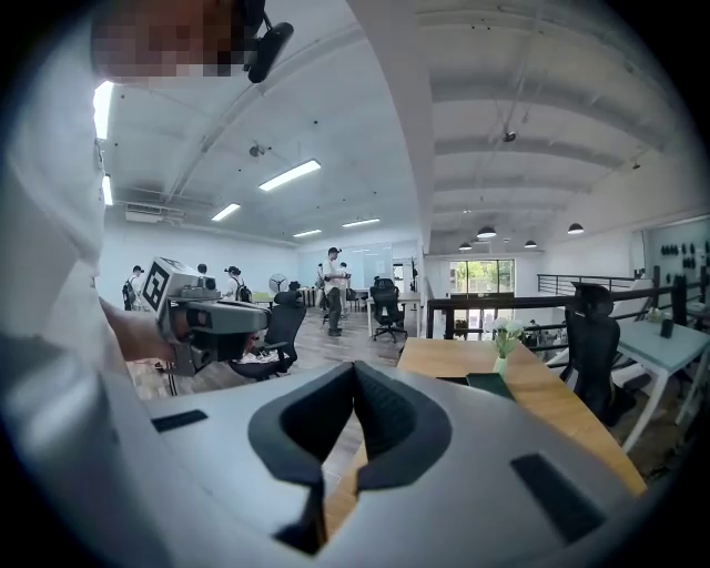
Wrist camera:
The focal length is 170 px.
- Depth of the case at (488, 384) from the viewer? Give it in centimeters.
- 44.1 cm.
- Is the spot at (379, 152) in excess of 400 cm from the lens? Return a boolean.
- False
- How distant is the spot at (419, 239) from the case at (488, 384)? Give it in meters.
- ~5.256 m
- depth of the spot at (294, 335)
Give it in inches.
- It's roughly 65.2 in from the lens.
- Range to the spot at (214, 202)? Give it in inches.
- Its depth is about 146.0 in.
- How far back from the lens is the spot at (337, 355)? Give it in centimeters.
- Roughly 244.8 cm from the viewpoint.
